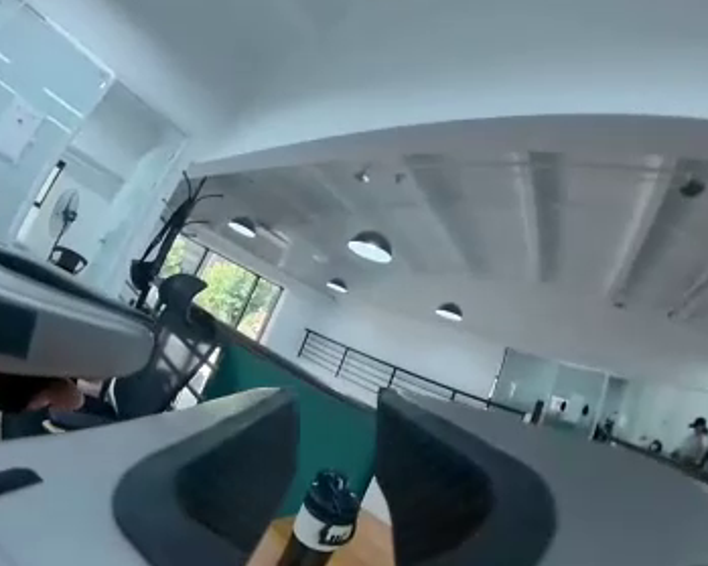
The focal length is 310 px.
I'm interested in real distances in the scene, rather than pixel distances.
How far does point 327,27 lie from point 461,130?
205.6cm

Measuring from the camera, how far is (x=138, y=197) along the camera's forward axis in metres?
2.619

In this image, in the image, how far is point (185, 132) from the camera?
2.497 metres

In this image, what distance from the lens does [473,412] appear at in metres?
0.086

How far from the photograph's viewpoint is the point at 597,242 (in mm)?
3507

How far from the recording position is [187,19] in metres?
2.033

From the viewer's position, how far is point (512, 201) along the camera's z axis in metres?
3.489

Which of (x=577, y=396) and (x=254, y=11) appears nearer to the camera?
(x=254, y=11)

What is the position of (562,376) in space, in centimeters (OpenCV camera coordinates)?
(357.8, 167.9, 469.6)

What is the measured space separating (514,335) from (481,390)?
1.142m

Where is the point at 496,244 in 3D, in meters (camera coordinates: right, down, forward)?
(2.205, -0.559, 4.484)

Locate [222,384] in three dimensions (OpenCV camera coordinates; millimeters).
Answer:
(-496, 397, 1093)

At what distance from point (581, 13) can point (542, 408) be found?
554.8 cm

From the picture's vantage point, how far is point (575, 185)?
2.860 metres

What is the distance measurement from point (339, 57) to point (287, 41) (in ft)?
3.549

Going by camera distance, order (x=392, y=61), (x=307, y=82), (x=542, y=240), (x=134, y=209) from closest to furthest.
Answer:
1. (x=392, y=61)
2. (x=307, y=82)
3. (x=134, y=209)
4. (x=542, y=240)

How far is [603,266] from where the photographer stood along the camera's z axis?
3870 millimetres

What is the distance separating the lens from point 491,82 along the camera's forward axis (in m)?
1.086

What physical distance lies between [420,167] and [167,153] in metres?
2.895

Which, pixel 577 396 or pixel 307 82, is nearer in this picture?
pixel 307 82

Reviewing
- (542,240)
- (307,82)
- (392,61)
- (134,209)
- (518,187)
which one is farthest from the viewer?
(542,240)

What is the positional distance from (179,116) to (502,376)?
6.152 m

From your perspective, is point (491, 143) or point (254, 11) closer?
point (491, 143)
